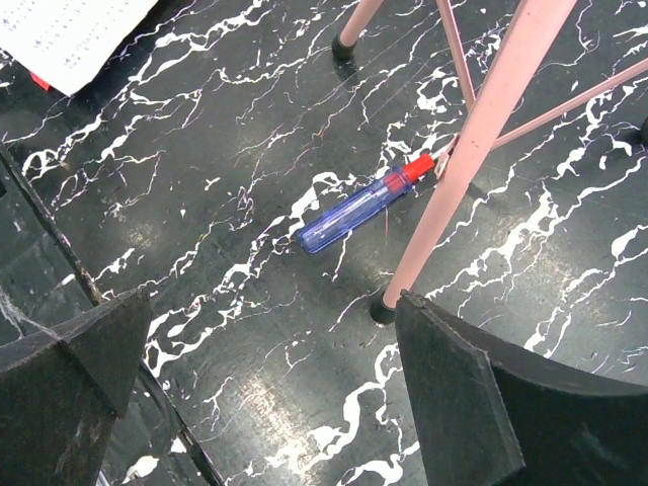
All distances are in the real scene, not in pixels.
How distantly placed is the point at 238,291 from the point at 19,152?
25.8 cm

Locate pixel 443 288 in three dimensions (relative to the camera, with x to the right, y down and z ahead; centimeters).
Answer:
(9.0, 3.4, 33.8)

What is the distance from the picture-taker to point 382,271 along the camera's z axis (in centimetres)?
34.4

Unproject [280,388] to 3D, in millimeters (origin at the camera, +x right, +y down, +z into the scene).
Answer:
(-33, 109, 327)

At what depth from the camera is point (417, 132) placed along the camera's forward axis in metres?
0.37

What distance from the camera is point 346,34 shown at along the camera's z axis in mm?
358

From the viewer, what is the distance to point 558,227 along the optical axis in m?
0.34

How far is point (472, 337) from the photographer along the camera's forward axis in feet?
0.33

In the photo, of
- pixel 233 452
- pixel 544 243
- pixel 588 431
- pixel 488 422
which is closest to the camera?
pixel 588 431

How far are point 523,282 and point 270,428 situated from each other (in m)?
0.22

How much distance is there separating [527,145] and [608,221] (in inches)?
3.24

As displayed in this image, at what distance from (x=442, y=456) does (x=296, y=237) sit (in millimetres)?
261

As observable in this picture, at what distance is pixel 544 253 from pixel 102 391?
0.32m

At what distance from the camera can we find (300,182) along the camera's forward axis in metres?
0.37

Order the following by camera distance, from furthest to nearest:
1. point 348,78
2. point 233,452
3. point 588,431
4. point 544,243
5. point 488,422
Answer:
point 348,78 > point 544,243 > point 233,452 > point 488,422 > point 588,431

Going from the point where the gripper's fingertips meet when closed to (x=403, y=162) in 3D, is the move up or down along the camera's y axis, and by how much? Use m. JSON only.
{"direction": "up", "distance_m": 0.085}

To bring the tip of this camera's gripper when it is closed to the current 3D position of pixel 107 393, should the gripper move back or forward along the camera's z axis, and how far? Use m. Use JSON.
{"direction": "back", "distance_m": 0.037}

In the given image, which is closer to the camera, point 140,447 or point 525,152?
point 140,447

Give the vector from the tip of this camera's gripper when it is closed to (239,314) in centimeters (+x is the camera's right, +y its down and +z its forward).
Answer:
(-4.9, 3.7, 19.5)

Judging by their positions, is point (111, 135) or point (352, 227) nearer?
point (352, 227)

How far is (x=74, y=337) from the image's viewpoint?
0.09 meters

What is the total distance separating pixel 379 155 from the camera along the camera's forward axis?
369 millimetres

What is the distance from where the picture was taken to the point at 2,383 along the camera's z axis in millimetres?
69

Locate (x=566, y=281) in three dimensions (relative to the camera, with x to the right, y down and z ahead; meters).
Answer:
(0.177, 0.029, 0.333)

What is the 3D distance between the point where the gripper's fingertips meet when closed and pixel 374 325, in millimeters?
199

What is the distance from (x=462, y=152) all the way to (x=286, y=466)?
24.9 centimetres
